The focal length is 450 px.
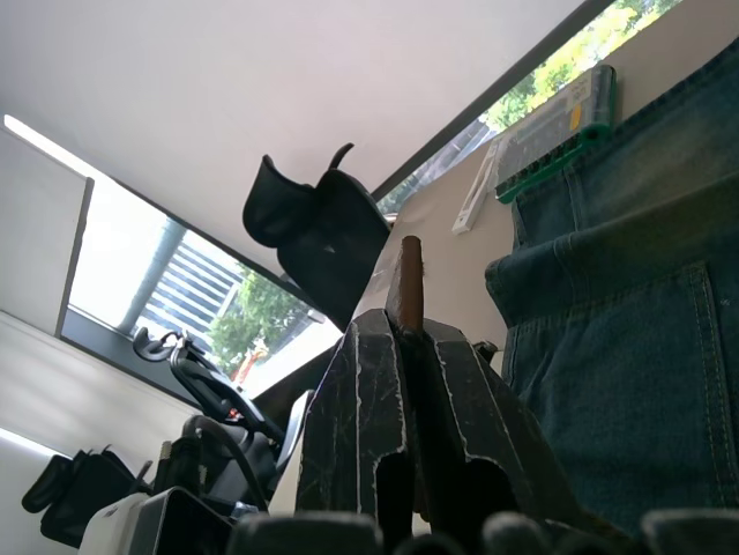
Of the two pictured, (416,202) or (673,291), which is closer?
(673,291)

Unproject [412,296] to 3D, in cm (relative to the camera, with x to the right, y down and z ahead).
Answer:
(0.8, 0.4, 8.7)

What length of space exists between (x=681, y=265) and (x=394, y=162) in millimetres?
773

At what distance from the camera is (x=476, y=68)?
0.77 metres

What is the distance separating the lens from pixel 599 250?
335 mm

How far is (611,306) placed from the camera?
1.041ft

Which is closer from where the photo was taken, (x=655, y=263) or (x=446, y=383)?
(x=446, y=383)

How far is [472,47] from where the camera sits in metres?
0.75

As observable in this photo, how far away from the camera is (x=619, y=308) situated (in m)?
0.31

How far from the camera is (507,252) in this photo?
1.596 feet

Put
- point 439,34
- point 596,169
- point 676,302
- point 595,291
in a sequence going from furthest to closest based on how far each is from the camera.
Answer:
point 439,34, point 596,169, point 595,291, point 676,302

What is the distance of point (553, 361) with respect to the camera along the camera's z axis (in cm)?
33.3

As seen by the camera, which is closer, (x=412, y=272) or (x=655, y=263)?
(x=412, y=272)

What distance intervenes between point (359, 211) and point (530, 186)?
509 millimetres

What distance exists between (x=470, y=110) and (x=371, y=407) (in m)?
0.86

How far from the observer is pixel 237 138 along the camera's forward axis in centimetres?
115.9

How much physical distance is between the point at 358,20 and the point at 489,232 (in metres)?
0.51

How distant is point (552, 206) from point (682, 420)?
0.858ft

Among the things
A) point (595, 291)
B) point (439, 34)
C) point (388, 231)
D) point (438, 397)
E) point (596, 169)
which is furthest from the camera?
point (388, 231)

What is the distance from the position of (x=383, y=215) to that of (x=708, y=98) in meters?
0.63

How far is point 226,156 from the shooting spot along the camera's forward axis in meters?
1.23

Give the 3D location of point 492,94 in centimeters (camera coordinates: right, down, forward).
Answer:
(21.2, -31.9, 78.6)

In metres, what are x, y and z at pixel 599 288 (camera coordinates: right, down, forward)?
(0.168, 0.008, 0.331)
